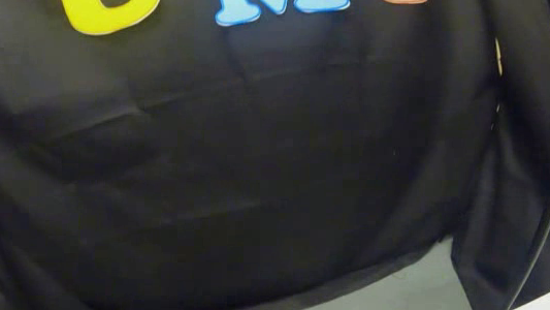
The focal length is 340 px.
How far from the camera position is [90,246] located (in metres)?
0.891

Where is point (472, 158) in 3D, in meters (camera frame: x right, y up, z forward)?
(0.721, 0.032, 1.055)

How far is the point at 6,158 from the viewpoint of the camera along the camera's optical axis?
73.1 centimetres

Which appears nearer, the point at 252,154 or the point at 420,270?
the point at 252,154

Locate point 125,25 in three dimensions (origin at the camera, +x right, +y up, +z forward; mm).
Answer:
(-347, 396, 721)

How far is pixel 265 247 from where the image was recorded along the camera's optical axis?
1045 mm

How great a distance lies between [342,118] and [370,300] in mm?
791

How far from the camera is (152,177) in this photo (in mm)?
871

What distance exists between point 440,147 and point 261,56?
0.658 meters

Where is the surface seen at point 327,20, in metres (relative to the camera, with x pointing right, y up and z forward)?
(0.151, 0.408, 0.802)

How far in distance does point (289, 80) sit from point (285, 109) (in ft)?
0.293

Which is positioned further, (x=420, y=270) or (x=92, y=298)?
(x=420, y=270)

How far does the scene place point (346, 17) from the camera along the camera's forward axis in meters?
0.804

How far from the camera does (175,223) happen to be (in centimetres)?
93.9

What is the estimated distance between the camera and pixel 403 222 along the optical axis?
3.711 ft

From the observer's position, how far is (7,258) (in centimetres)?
80.5

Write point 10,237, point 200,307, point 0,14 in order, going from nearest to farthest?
point 0,14 < point 10,237 < point 200,307

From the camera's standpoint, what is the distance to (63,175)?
798 millimetres

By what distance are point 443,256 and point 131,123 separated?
1339mm

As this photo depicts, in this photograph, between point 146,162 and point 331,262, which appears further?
point 331,262

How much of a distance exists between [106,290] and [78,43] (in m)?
0.939

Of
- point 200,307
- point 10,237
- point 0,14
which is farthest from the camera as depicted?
point 200,307

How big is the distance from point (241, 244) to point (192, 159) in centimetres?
36.4
